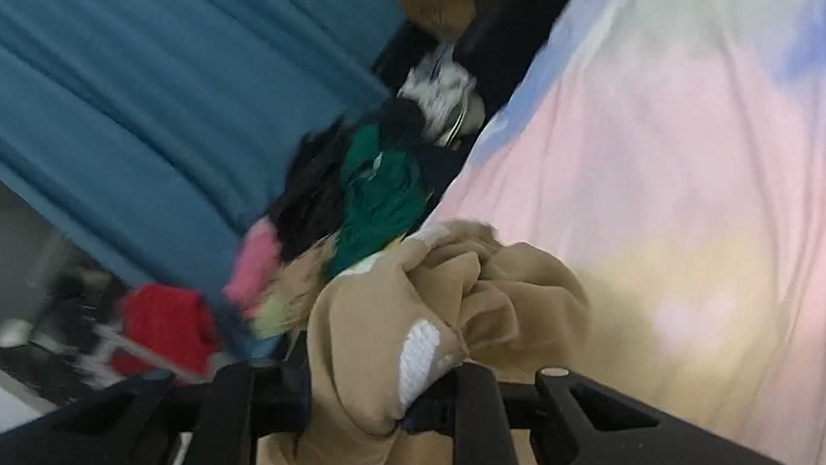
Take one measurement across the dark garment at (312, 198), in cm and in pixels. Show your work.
True size ≈ 40.1 cm
Opposite edges: (282, 262), (348, 127)
Size in pixels = √((348 - 282)² + (262 - 127)²) = 150 px
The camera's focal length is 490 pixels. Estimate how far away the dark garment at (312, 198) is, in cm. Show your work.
Depth = focal length × true size / size in pixels = 490 × 40.1 / 150 = 131.0 cm
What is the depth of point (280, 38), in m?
1.464
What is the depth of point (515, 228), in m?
0.455
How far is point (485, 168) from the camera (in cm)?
55.0
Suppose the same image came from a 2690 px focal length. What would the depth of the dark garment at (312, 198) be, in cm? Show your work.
Depth = focal length × true size / size in pixels = 2690 × 40.1 / 150 = 719.1 cm
